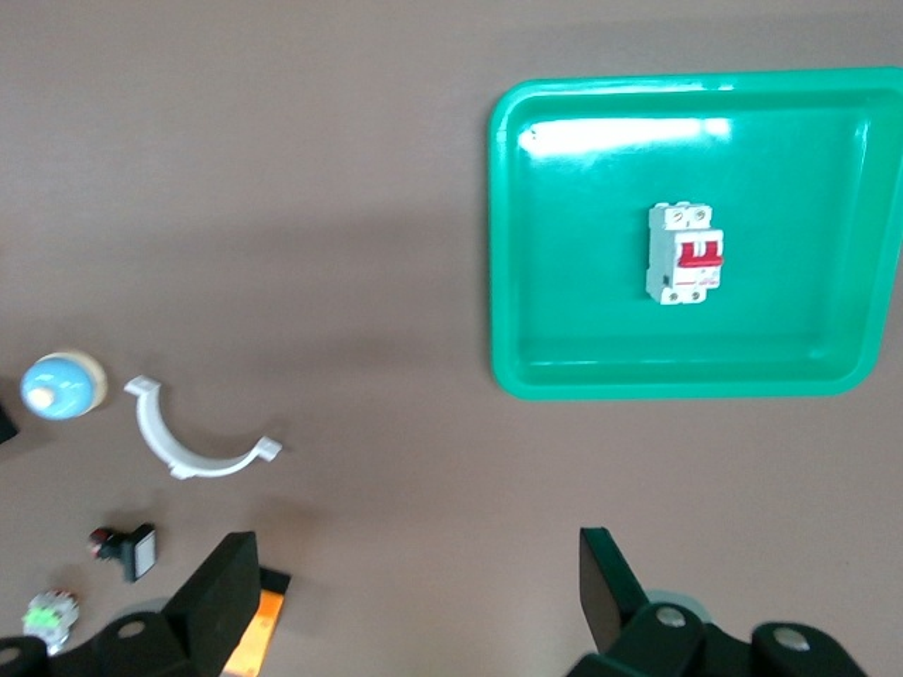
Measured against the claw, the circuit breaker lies right.
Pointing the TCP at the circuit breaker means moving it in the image up.
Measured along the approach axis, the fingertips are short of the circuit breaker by two hundred fifty-five millimetres.
